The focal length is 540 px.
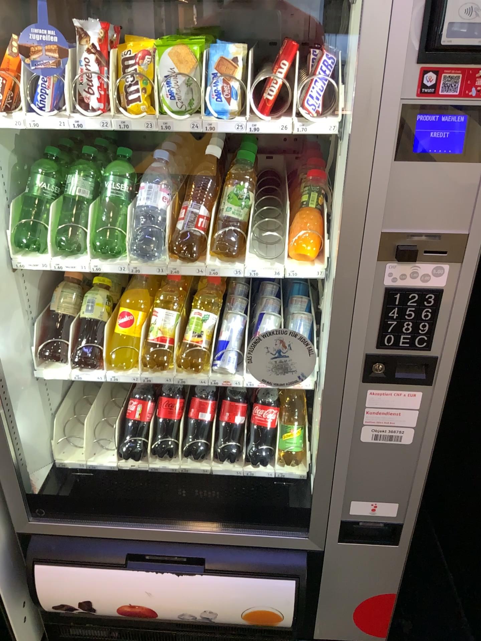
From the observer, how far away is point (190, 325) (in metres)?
1.20

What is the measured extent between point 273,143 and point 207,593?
1140mm

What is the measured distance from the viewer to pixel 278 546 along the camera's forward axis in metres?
1.18

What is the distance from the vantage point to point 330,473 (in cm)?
108

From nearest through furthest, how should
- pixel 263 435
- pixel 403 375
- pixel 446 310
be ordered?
pixel 446 310
pixel 403 375
pixel 263 435

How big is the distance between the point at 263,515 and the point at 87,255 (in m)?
0.76

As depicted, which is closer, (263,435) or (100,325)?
(100,325)

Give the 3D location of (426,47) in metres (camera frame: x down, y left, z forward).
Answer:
(-0.35, -0.24, 0.70)

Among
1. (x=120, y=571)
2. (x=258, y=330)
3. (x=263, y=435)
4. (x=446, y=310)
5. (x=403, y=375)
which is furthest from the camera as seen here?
(x=263, y=435)

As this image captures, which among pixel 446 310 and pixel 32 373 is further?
pixel 32 373

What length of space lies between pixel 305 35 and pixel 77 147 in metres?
0.59

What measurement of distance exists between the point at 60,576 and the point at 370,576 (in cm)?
70

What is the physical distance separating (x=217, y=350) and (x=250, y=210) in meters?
0.32

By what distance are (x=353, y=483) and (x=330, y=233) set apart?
51 centimetres

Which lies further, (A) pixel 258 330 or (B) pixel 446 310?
(A) pixel 258 330

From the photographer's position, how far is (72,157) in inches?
46.4

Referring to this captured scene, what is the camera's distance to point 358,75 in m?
0.72

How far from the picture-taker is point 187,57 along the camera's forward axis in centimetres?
91

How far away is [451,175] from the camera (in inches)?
30.9

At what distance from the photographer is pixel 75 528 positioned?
3.94 ft

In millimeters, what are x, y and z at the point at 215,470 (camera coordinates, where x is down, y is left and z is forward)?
(389, 60, 1326)

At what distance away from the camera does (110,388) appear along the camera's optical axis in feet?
4.60

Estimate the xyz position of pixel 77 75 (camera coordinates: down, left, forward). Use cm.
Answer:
(-42, 28, 94)
